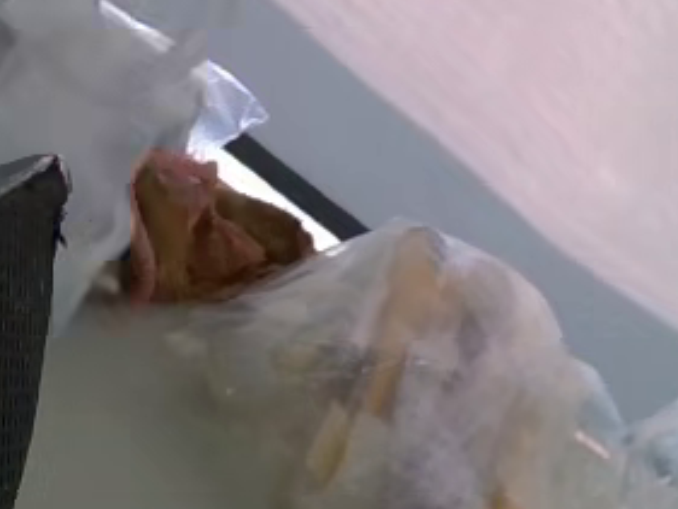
The depth of the spot at <512, 95> is 0.889 meters.
In the depth comparison of the spot at <428, 317> and the spot at <575, 141>, the closer one is the spot at <428, 317>.
From where the picture was taken, the spot at <488, 143> is about 0.912 meters away.
Along the camera's viewing axis, the spot at <215, 396> is 0.561 meters out.
The range from the camera to the spot at <256, 295> is 0.585 meters.
Along the camera's viewing axis, the spot at <638, 469> is 0.609 meters out.
